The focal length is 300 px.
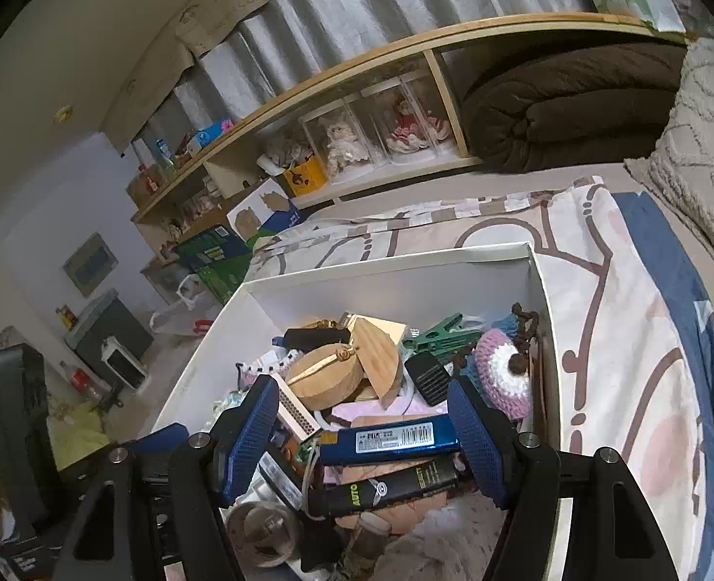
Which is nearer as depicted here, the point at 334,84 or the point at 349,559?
the point at 349,559

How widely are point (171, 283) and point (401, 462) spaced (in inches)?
63.18

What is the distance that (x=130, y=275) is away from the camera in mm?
1705

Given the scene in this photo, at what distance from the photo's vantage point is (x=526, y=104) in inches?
14.60

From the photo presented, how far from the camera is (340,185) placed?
753 millimetres

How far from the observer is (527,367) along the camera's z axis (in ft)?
0.481

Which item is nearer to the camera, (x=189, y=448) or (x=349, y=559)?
(x=189, y=448)

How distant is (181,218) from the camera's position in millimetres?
1174

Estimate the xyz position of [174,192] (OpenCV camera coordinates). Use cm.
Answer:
(-82.4, -45.0, 112.4)

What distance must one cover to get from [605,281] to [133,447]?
45.7cm

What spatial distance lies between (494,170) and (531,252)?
0.410 meters

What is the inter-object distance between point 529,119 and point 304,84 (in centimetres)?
45.9

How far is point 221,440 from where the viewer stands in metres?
0.072

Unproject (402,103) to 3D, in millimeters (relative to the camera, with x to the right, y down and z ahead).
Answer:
(107, -458, 625)

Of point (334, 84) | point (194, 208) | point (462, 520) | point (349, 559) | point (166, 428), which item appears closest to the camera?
point (462, 520)

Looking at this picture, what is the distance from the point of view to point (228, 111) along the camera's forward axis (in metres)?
0.917

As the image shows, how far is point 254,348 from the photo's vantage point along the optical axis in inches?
13.31
